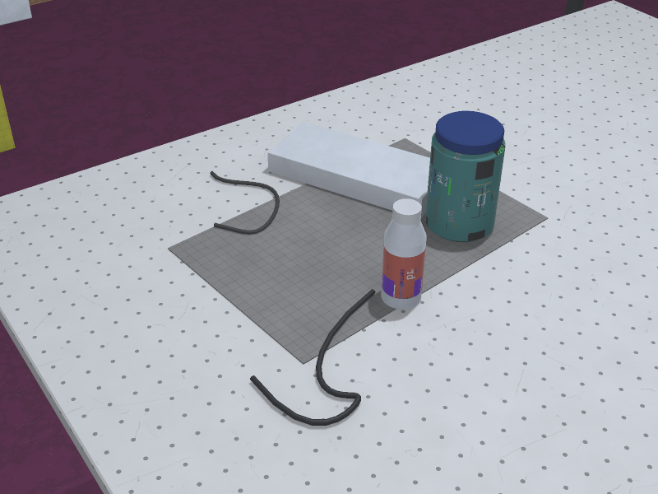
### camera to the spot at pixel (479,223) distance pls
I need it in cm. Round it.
108

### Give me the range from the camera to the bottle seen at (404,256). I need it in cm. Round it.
96

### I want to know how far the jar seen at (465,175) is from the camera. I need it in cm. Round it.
104

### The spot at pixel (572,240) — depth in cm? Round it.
111

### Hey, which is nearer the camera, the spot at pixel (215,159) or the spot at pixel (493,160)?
spot at pixel (493,160)

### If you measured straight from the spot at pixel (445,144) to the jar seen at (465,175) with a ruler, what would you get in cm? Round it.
4

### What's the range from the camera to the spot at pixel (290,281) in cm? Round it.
104

